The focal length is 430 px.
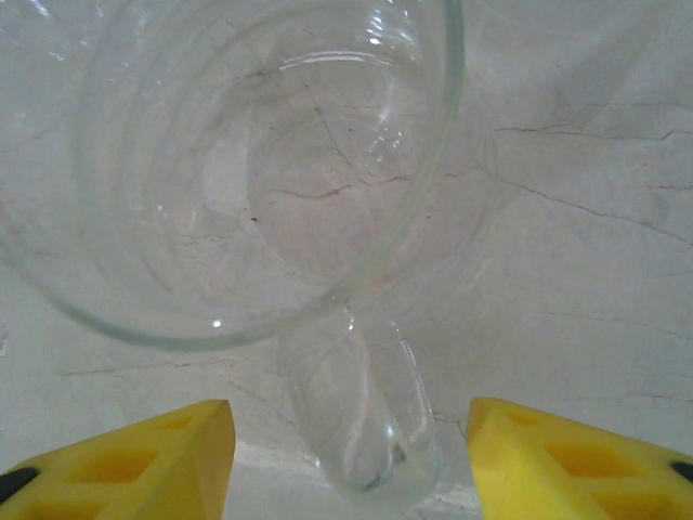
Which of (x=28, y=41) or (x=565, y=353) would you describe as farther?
(x=28, y=41)

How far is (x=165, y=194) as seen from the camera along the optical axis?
167 millimetres

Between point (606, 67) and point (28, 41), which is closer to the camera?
point (606, 67)

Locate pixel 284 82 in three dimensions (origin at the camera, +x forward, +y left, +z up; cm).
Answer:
(15.6, 2.1, 6.6)

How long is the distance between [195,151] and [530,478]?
0.15m

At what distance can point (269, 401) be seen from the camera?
15.7 cm

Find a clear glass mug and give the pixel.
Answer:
(249, 161)

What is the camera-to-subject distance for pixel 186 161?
0.17 meters

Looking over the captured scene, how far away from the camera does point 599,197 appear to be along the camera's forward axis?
0.440 ft

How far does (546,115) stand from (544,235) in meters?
0.04

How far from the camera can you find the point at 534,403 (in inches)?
5.42

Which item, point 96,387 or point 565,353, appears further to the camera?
point 96,387

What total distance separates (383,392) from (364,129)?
9.2cm

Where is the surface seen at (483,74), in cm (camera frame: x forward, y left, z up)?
(14.2, -4.8, 6.3)

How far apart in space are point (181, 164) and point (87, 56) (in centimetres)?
6.4

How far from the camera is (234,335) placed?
0.16 metres

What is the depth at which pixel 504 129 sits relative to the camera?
0.460 ft

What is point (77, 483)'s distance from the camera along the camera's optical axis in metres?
0.06
